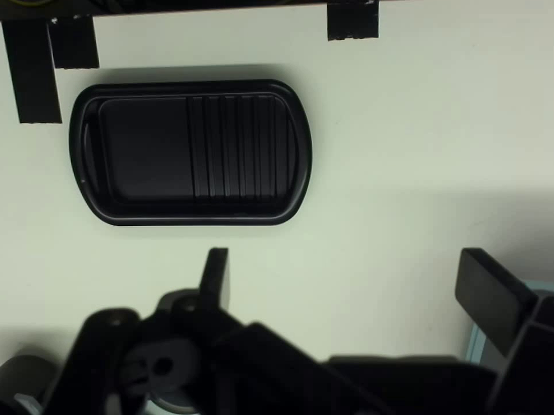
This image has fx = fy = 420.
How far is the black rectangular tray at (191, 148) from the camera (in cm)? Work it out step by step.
Real span ~ 25.7 cm
Edge pixels: (70, 153), (311, 152)
Span in pixels = sqrt((311 - 70)**2 + (153 - 152)**2) = 241 px
Distance = focal length * real span / span in pixels = 420 * 25.7 / 241 = 44.8 cm
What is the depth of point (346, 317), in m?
0.52
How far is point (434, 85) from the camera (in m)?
0.43
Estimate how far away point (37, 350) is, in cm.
57.4
